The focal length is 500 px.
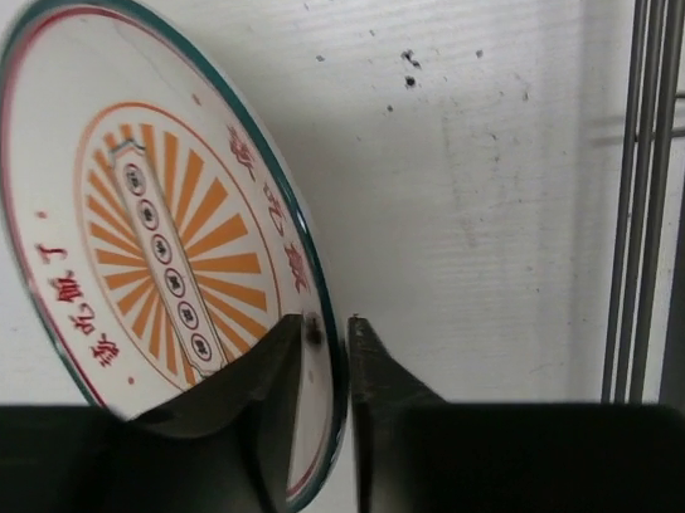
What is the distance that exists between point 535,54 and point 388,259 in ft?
0.33

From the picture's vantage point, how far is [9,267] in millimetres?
244

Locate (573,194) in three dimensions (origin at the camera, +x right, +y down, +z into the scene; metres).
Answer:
(0.094, -0.025, 0.202)

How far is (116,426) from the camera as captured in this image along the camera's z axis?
0.04 m

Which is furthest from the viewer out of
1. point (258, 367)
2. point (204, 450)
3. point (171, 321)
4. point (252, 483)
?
point (171, 321)

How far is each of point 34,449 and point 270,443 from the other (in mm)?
60

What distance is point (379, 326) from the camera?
236 millimetres

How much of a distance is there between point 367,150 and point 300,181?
0.03 m

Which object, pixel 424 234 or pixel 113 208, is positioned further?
pixel 424 234

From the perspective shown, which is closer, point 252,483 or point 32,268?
point 252,483

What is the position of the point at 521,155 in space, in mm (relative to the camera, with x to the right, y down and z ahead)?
(72, -40, 198)

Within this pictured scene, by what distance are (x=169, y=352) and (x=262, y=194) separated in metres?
0.10

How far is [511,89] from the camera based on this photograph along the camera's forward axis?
0.19 meters

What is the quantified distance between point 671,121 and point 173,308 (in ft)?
0.68

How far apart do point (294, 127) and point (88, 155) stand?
0.08 m

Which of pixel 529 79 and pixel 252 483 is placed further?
pixel 529 79

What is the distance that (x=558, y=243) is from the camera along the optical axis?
21.1 centimetres

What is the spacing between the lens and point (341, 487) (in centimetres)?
28.1

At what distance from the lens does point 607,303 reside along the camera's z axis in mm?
219

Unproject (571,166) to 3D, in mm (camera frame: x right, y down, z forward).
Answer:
(91, -36, 198)

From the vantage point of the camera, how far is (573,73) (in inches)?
7.26

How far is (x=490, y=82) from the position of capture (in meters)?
0.19

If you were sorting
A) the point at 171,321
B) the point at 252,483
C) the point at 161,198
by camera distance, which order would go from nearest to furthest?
the point at 252,483 → the point at 161,198 → the point at 171,321
